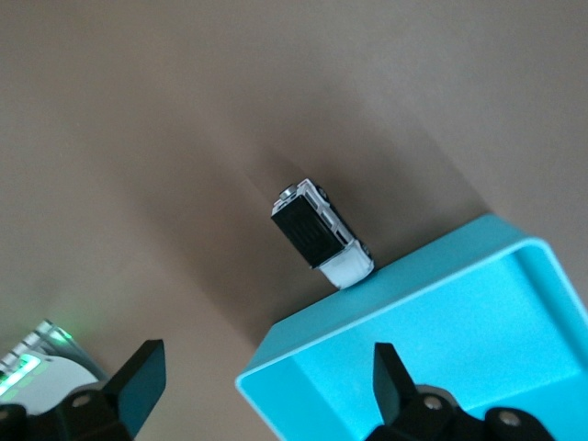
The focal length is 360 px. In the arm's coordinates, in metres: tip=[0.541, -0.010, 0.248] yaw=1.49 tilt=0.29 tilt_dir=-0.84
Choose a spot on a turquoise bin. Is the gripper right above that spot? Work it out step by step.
Turquoise bin: pixel (480, 312)
Spot straight below the gripper: (325, 214)
Error right in the picture: about 0.173 m
Error up in the picture: about -0.117 m
Picture right, in the arm's axes = (cos(yaw), sin(yaw)) = (cos(1.49), sin(1.49)) = (0.081, 0.997)
Picture up, in the arm's axes = (-sin(yaw), cos(yaw)) = (-0.997, 0.081)
Move = error right * picture right + error up * picture up = 0.173 * (0.081, 0.997) + (-0.117) * (-0.997, 0.081) = (0.131, 0.163) m
New position = tip + move = (0.541, -0.010) + (0.131, 0.163) = (0.672, 0.153) m
Distance to move = sqrt(0.131^2 + 0.163^2) = 0.209 m
Lined up (within 0.02 m)? 0.209 >= 0.02, so no
